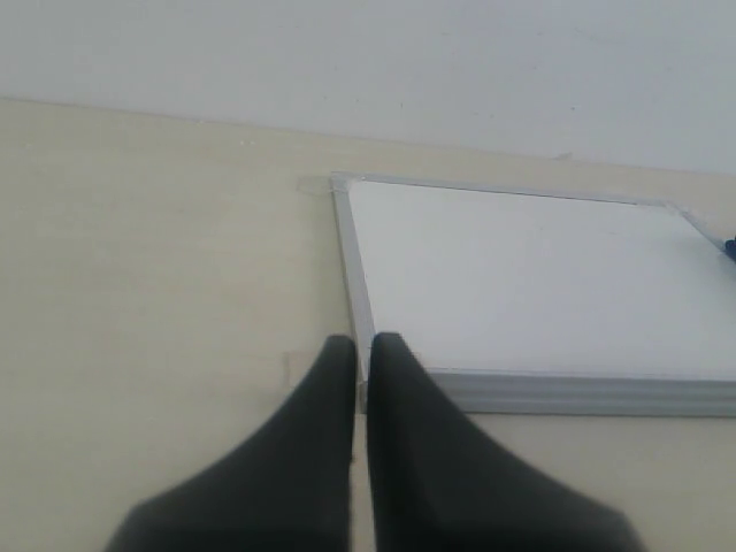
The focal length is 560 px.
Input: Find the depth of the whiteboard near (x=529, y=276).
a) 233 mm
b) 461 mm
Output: b)
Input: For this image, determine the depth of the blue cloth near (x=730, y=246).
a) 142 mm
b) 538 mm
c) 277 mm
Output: b)
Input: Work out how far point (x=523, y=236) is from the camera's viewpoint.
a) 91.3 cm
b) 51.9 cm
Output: b)
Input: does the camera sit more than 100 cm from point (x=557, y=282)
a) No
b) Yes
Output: a)
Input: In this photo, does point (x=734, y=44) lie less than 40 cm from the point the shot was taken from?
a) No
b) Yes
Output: a)
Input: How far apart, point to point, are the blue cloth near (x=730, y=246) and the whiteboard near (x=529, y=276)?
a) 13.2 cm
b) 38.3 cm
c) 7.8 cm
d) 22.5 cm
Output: d)
